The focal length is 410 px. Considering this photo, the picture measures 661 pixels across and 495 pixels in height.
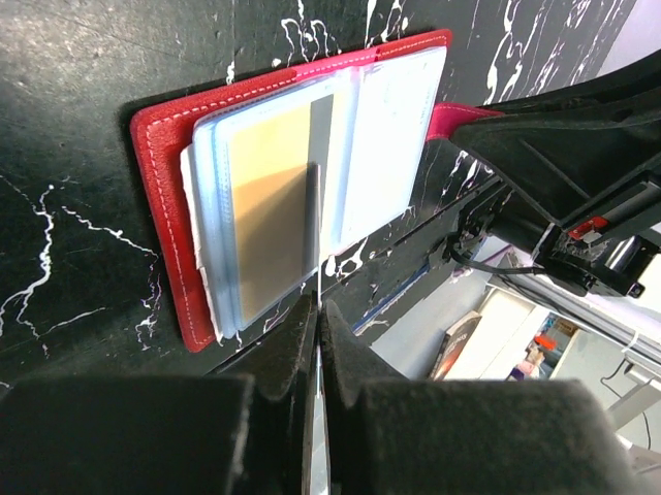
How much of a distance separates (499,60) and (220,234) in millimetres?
229

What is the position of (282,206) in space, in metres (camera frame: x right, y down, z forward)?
(-0.015, -0.016, 0.153)

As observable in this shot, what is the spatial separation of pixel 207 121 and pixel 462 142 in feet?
0.54

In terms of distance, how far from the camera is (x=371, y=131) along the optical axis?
0.571 feet

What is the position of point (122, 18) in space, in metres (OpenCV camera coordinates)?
(-0.045, -0.052, 0.090)

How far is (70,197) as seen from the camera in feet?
0.34

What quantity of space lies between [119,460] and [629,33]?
0.71 meters

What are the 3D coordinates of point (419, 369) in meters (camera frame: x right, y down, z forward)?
(0.167, 0.206, 0.698)

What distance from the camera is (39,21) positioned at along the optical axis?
0.262 feet

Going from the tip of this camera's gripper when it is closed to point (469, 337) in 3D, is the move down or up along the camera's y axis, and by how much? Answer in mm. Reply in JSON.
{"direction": "down", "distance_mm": 162}

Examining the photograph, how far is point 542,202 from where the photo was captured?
226 mm

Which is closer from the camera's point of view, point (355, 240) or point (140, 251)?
point (140, 251)

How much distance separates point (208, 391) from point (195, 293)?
4.81 inches

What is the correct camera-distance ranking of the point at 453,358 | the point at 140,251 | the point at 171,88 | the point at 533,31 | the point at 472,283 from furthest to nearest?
the point at 453,358 > the point at 472,283 > the point at 533,31 > the point at 140,251 > the point at 171,88

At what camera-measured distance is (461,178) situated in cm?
33.1

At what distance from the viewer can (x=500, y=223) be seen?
440 mm

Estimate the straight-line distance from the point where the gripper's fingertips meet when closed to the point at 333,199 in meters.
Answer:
0.05

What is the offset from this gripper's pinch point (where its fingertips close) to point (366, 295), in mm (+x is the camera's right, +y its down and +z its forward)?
(34, 15, 159)

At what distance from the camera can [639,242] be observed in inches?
14.44

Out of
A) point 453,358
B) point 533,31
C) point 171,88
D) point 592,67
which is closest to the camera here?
point 171,88

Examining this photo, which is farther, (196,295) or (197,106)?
(196,295)

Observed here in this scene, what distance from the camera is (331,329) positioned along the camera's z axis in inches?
4.12

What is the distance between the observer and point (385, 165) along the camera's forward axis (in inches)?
7.86

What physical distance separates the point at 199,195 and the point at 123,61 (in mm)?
40

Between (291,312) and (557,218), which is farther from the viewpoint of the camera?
(557,218)

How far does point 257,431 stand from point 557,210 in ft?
0.77

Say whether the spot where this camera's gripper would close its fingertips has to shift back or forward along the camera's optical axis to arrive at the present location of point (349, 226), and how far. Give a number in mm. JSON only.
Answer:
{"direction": "forward", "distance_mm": 55}
